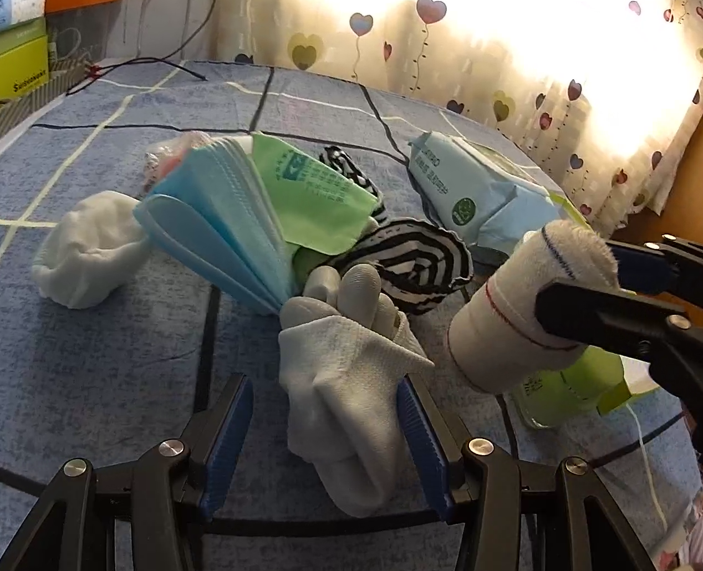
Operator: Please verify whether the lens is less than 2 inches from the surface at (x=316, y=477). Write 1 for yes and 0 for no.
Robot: 0
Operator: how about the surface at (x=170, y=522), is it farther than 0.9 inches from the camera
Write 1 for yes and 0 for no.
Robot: 1
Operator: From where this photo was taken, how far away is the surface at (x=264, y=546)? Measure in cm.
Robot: around 9.9 centimetres
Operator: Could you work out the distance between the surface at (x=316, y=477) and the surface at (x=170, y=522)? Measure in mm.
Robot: around 88 millimetres
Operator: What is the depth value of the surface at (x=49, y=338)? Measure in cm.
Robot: around 11.8 centimetres
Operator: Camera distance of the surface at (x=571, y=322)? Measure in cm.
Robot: around 9.3 centimetres
